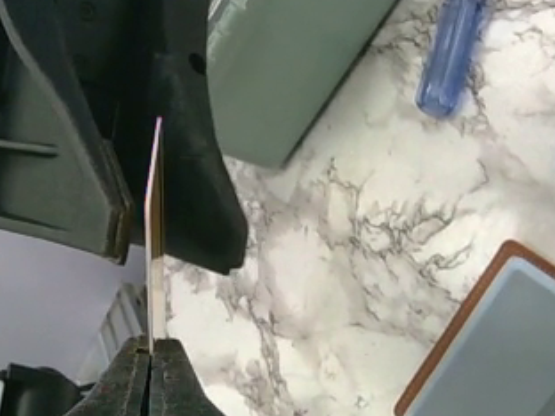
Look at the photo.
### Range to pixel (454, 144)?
41.0 centimetres

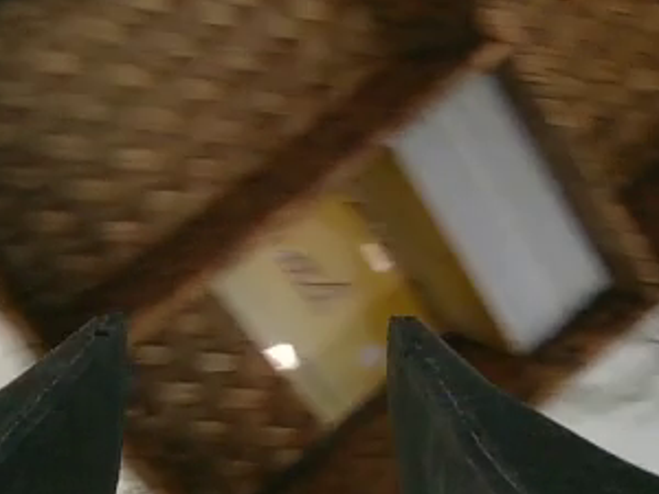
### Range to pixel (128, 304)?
23.9 centimetres

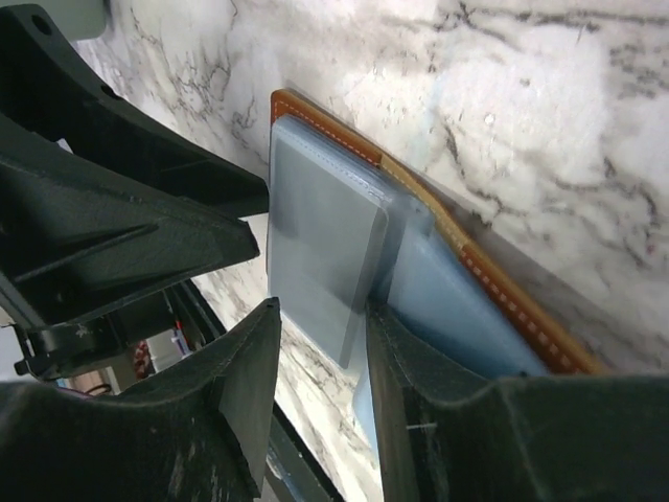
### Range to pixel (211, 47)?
20.1 centimetres

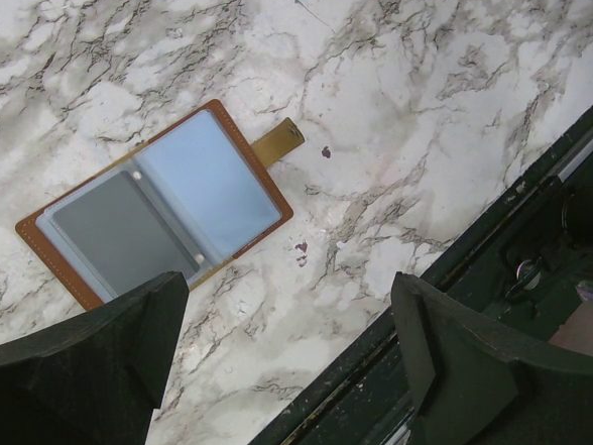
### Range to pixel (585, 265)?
38.1 centimetres

